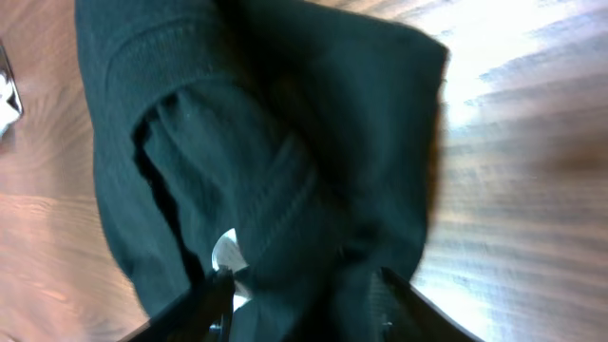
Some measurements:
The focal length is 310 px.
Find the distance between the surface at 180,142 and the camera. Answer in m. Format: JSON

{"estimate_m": 0.128}

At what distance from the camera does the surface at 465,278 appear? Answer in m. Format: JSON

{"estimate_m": 0.135}

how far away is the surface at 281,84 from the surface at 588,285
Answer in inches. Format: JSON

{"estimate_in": 5.8}

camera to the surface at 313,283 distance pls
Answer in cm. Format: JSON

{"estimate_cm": 12.4}

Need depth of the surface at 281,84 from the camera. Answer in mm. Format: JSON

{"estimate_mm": 152}

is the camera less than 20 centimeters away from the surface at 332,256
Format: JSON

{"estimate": true}

